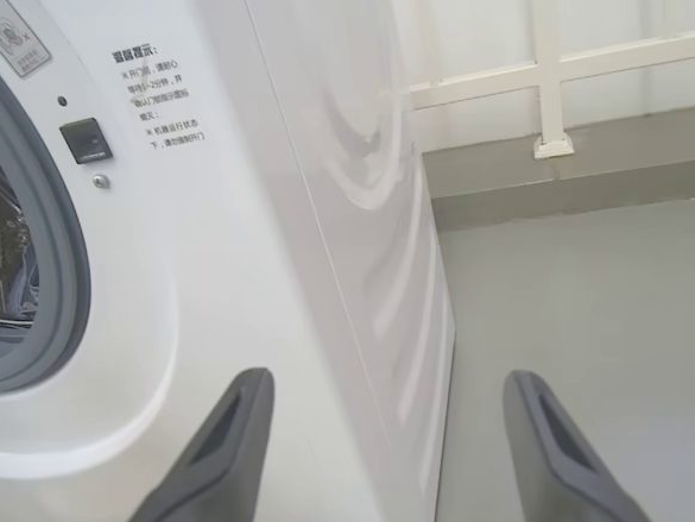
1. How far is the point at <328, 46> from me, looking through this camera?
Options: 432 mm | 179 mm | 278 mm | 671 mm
432 mm
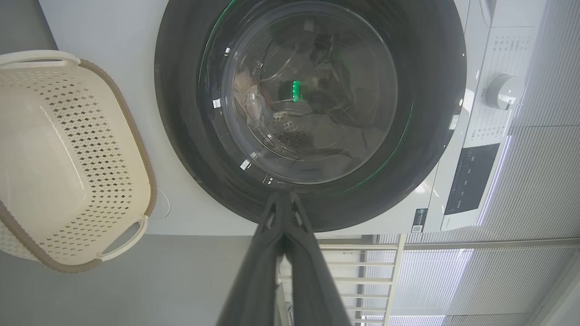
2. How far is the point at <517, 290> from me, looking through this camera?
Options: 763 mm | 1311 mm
763 mm
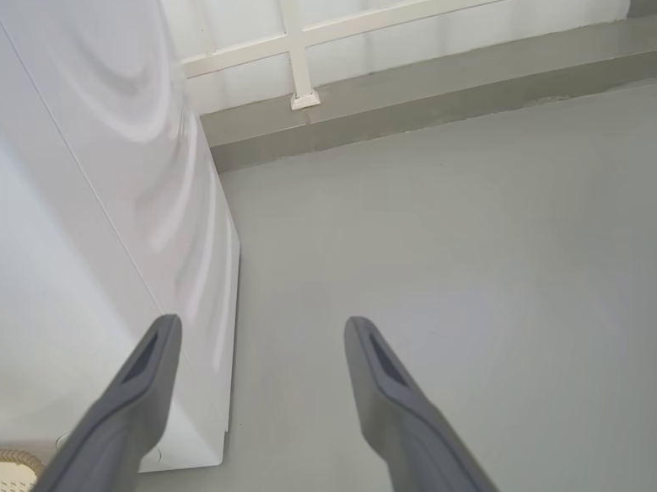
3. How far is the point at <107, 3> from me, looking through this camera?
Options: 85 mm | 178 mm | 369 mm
369 mm
